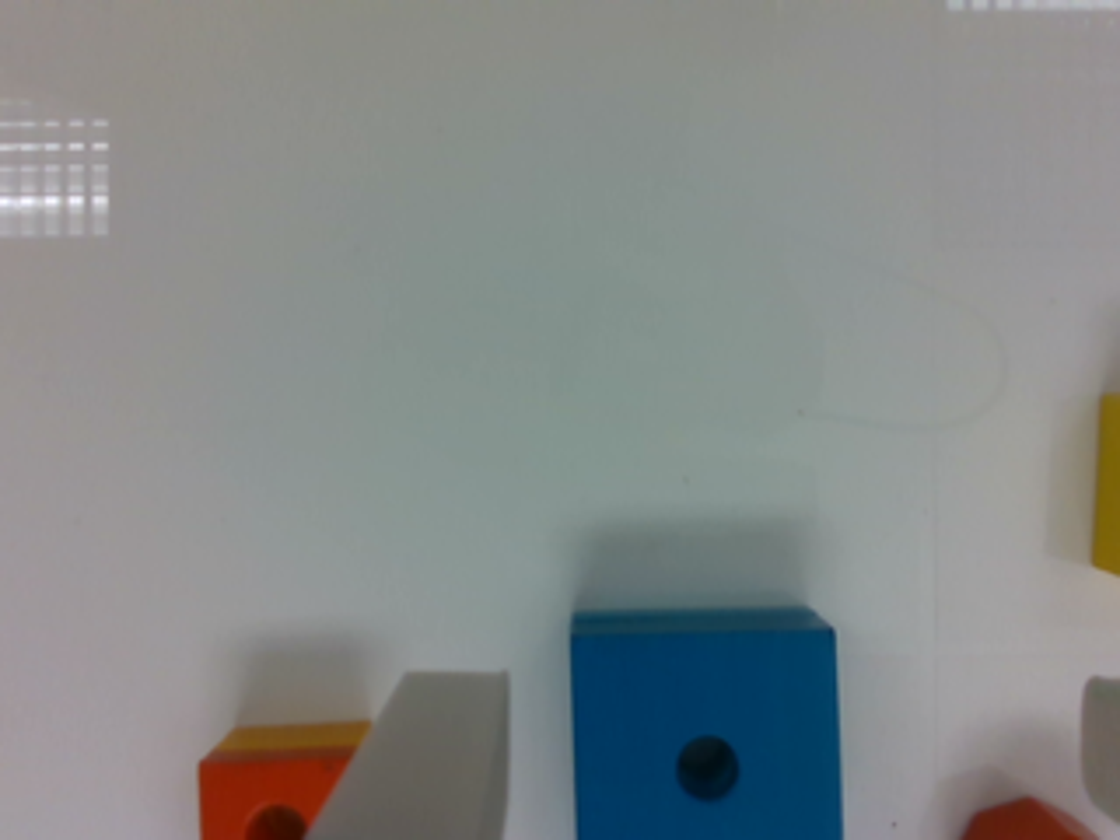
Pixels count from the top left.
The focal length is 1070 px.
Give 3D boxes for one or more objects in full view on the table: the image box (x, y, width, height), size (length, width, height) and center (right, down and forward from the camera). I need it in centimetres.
yellow block: [214, 721, 157, 31], [3.8, 0.3, 1.8], [-7.2, 8.6, 29.8] cm

